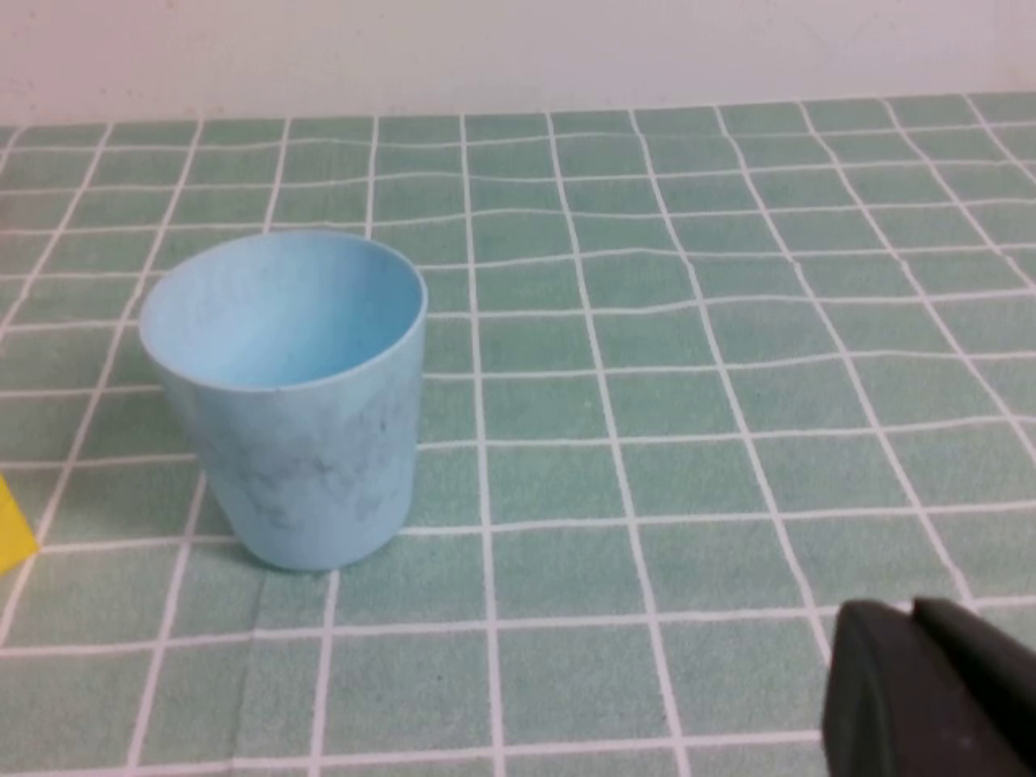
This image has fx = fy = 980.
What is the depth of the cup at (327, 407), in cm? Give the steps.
True span ≈ 10.8 cm
Edges: (247, 238), (389, 538)
Apparent span = sqrt((389 - 247)^2 + (538 - 238)^2) = 332 px
Depth = focal length * true span / apparent span = 980 * 10.8 / 332 = 31.9 cm
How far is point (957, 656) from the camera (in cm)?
9.7
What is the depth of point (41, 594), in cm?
31.2
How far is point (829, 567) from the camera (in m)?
0.328
